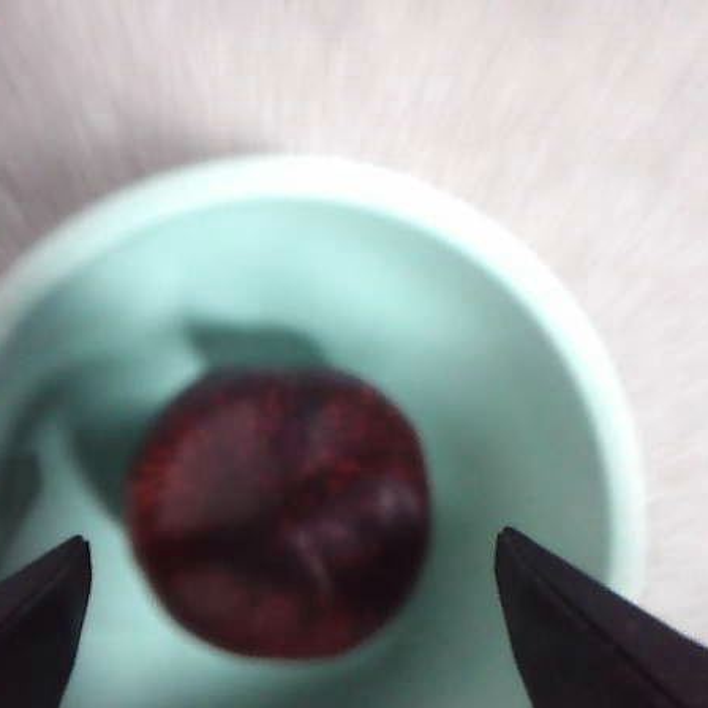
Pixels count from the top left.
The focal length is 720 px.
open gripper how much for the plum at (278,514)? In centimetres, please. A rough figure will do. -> About 5 centimetres, judging by the image.
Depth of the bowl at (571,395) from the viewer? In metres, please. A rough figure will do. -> Approximately 0.13 metres.
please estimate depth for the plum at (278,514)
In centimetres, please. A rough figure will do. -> Roughly 12 centimetres.
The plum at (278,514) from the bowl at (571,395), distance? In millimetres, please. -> It comes to 58 millimetres.
